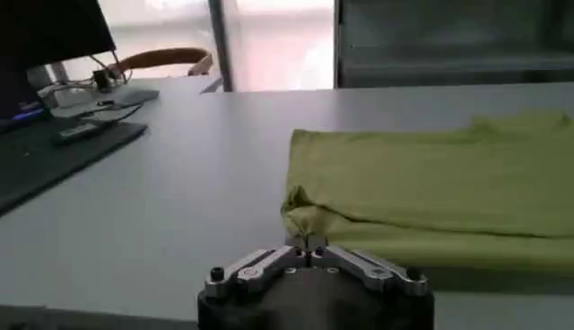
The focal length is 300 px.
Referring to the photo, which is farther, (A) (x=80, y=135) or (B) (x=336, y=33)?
(B) (x=336, y=33)

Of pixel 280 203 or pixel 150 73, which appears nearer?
pixel 280 203

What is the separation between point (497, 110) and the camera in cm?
51.3

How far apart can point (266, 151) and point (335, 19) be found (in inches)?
47.06

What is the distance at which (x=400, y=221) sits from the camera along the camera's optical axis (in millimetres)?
279

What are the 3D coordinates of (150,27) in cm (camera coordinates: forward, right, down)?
(180.7, -84.8, -87.0)

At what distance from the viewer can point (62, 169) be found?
41.0cm

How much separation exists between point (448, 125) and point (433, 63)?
0.804 metres

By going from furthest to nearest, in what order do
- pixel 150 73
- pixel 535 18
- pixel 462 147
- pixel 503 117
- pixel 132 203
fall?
pixel 150 73
pixel 535 18
pixel 503 117
pixel 462 147
pixel 132 203

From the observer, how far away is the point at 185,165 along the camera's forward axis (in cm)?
42.0

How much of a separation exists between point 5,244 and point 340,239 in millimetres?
334

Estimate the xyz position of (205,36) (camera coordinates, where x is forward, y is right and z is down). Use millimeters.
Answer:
(1786, -498, -803)

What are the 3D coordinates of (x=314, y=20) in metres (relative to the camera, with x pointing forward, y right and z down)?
(1.635, 0.146, -0.824)

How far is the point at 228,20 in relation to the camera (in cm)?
171.8

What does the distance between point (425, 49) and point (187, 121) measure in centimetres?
121.5

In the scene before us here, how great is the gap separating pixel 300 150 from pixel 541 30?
156.7 cm

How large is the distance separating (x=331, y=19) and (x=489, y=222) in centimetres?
159.4

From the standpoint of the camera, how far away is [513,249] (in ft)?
0.737

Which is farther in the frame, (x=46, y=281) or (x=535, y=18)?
(x=535, y=18)

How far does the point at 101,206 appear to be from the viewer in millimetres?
344

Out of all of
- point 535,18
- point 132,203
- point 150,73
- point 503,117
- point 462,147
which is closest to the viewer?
point 132,203

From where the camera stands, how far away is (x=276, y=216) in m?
0.307

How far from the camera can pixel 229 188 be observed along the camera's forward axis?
1.179ft
